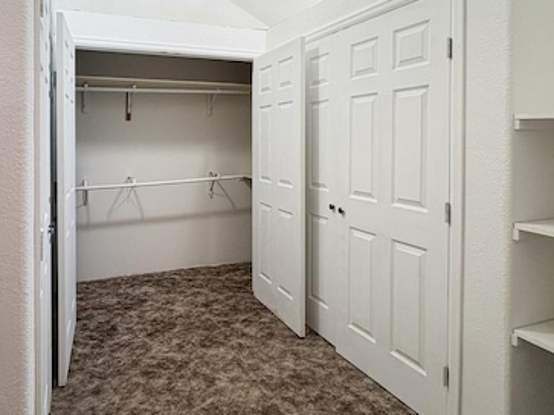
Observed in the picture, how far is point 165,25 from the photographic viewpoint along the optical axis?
111 inches

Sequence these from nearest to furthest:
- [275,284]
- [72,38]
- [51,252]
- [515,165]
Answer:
[515,165] → [51,252] → [72,38] → [275,284]

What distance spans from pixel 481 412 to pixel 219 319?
5.43ft

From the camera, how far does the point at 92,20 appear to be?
2.55 m

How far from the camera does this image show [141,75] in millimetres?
3473

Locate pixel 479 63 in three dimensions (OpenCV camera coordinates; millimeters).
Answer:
(776, -583, 1620)

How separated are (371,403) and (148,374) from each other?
1.16m

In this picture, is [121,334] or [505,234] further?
[121,334]

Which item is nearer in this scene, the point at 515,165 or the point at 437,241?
the point at 515,165

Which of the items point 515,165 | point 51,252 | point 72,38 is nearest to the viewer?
point 515,165

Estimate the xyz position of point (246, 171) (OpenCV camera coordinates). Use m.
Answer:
(-0.36, -0.41, 4.18)

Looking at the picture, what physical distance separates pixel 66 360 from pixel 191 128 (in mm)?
2362

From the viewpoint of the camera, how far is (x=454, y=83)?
5.67 feet

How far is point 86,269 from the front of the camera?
3515 millimetres

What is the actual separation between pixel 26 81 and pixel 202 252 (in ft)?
11.0

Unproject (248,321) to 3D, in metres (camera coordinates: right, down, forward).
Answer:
(-0.24, 0.78, 2.97)

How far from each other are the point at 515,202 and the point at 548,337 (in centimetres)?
48

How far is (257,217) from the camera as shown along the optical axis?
10.7 ft

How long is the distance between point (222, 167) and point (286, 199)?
144cm

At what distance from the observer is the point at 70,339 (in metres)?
2.29

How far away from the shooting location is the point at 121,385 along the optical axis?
7.03 ft

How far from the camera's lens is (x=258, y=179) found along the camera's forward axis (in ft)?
10.4

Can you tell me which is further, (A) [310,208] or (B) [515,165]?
(A) [310,208]
